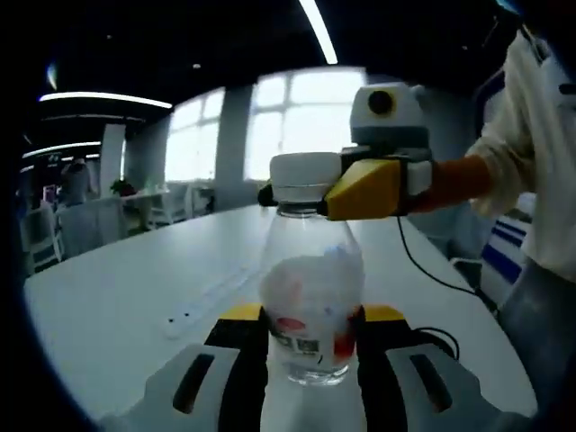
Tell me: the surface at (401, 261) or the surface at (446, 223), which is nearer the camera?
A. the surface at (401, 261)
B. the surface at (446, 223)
A. the surface at (401, 261)

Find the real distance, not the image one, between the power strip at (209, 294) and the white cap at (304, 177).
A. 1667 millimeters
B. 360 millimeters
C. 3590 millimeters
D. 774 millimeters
B. 360 millimeters

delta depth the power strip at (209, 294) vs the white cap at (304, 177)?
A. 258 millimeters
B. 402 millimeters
A. 258 millimeters

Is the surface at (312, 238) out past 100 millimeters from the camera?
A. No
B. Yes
A. No

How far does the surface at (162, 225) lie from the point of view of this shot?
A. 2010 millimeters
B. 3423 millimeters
A. 2010 millimeters

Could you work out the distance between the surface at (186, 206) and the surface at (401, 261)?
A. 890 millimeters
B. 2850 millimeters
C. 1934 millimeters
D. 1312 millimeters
B. 2850 millimeters

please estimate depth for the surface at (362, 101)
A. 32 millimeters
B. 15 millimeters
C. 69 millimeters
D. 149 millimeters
D. 149 millimeters

